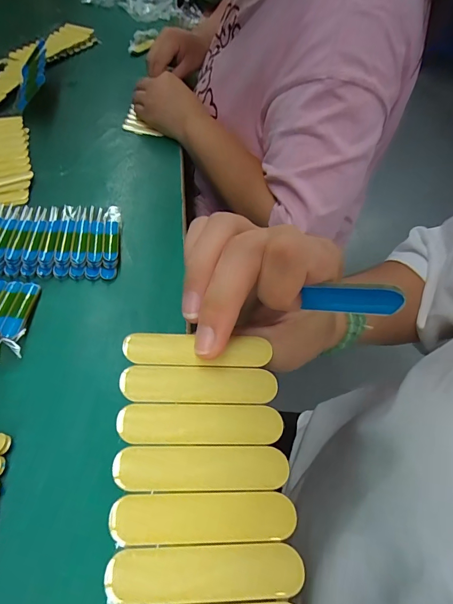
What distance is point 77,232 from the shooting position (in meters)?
0.37

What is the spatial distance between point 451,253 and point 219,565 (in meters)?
0.25

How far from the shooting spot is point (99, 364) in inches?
12.19

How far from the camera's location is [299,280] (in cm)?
14.8

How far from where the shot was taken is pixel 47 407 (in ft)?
0.91

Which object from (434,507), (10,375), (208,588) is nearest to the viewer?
(208,588)

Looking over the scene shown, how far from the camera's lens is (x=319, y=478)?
32.9 centimetres

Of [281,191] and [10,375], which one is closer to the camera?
[10,375]

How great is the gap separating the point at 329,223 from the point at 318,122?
0.344 ft

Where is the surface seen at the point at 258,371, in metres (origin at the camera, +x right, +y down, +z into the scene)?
(0.012, 0.029, 0.155)

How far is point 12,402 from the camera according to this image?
273 mm

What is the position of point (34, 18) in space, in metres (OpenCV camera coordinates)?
(-0.453, -0.666, 0.827)

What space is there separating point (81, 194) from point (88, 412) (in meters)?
0.26

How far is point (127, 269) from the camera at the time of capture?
1.232 ft

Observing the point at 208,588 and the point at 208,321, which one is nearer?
the point at 208,588

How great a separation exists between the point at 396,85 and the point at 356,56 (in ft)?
0.22

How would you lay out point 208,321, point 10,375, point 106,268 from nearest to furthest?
point 208,321 → point 10,375 → point 106,268

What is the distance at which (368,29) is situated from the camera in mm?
353

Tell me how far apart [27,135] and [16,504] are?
0.44m

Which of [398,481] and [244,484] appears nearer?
[244,484]

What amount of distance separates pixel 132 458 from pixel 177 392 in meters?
0.03

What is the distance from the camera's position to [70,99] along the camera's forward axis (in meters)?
0.54

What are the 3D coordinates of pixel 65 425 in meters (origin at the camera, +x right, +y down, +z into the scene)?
(-0.126, 0.096, 0.272)
